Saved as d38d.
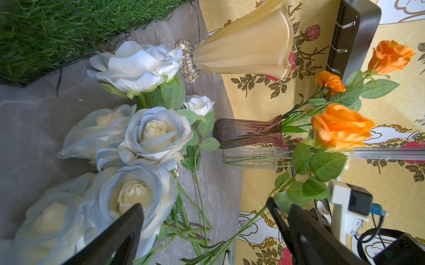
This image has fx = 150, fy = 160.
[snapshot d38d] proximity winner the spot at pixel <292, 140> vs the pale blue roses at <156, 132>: The pale blue roses at <156, 132>.
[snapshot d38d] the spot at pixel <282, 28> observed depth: 232 mm.
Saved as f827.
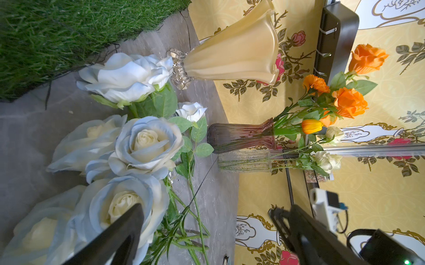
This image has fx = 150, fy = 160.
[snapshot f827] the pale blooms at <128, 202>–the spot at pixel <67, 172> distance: 79 mm.
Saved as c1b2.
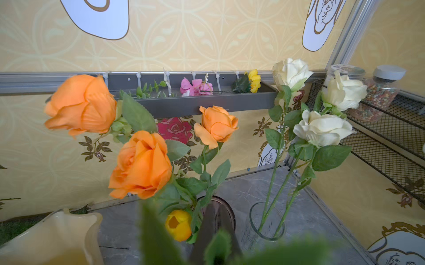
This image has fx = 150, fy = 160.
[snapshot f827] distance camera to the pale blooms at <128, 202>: 141 mm.
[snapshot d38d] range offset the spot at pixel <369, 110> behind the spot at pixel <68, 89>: 484 mm.
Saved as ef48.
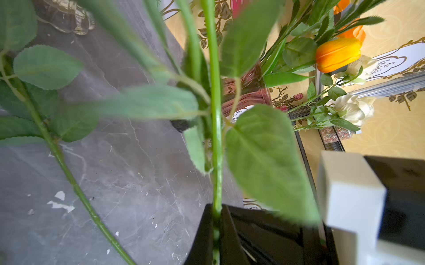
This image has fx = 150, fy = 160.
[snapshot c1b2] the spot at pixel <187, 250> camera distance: 351 mm.
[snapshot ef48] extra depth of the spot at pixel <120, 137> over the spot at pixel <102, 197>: 40 mm.
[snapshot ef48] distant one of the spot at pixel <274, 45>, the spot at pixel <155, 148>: The spot at pixel <155, 148>.
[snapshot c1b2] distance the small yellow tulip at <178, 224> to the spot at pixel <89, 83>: 182 mm.
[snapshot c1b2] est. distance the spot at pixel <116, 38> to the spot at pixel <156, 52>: 79 mm.
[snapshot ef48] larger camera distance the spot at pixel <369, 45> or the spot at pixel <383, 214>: The spot at pixel <369, 45>.
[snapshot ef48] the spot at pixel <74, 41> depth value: 203 mm.
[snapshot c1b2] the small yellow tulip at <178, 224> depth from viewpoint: 178 mm.
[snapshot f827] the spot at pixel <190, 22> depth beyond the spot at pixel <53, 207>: 339 mm.
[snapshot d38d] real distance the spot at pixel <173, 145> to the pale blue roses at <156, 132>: 23 mm.
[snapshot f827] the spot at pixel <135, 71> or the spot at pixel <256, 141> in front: The spot at pixel <135, 71>.
